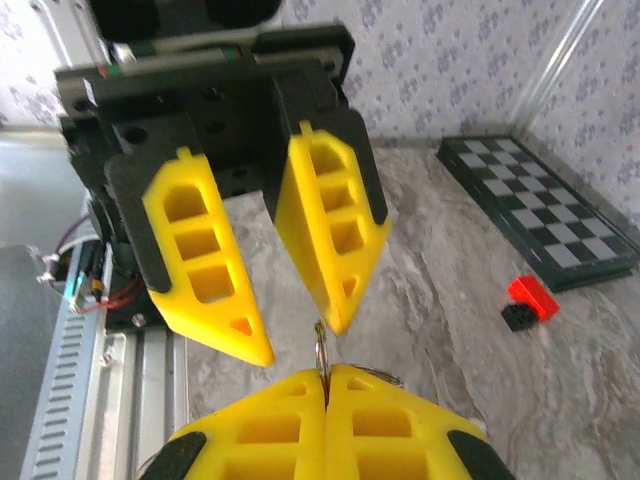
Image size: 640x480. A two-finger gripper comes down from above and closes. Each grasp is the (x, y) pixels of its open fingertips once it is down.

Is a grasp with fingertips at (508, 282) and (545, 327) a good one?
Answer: Yes

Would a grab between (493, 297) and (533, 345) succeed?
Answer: Yes

